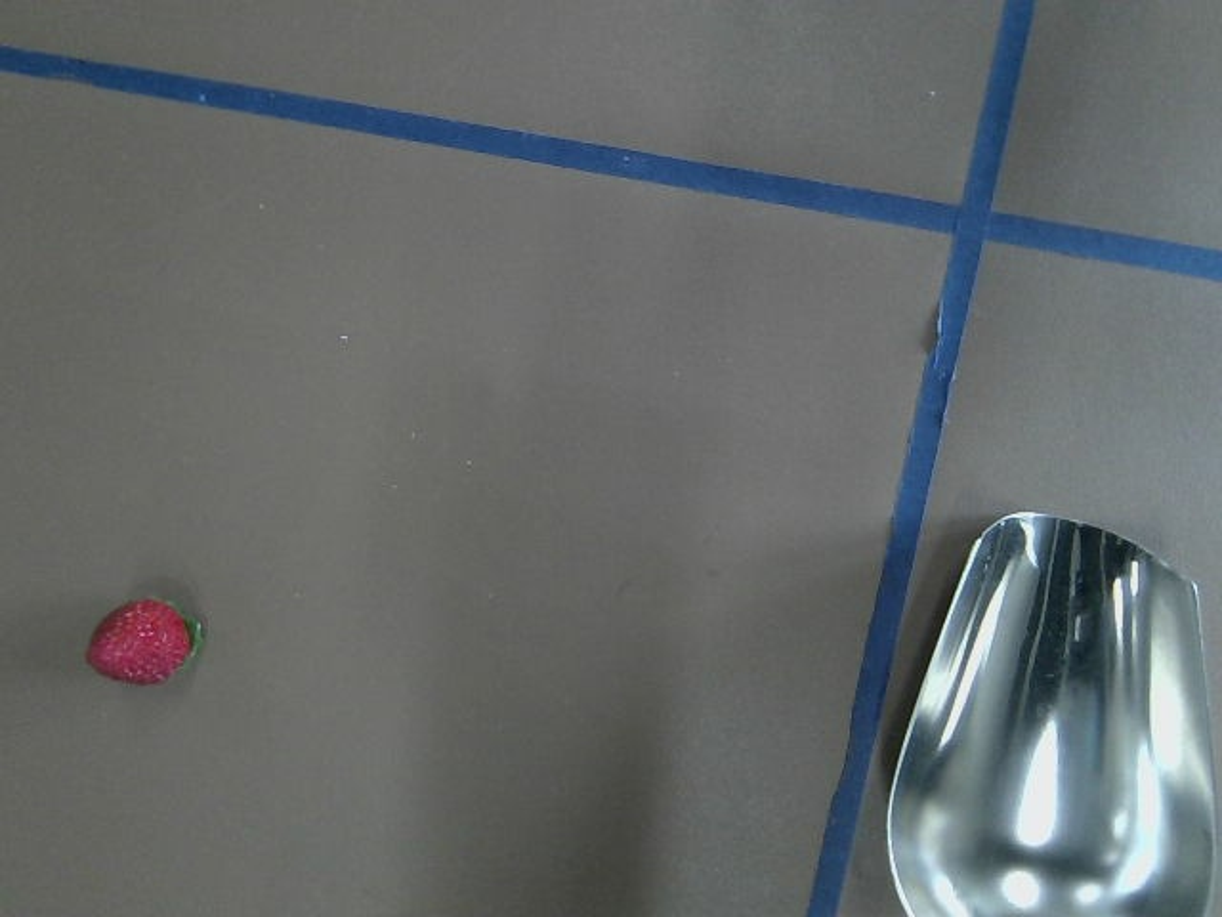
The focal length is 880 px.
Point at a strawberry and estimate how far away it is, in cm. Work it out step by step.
Location: (142, 640)
Endpoints: (105, 618), (178, 667)
Size in pixels = √((178 - 105)² + (667 - 618)²) = 88 px
Real size ≈ 3.1 cm
Distance = focal length × real size / size in pixels = 880 × 3.1 / 88 = 31.0 cm
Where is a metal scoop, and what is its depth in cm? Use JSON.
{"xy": [1054, 788], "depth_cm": 28.5}
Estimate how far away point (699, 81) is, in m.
0.314
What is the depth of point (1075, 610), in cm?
28.8
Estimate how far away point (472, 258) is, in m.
0.324
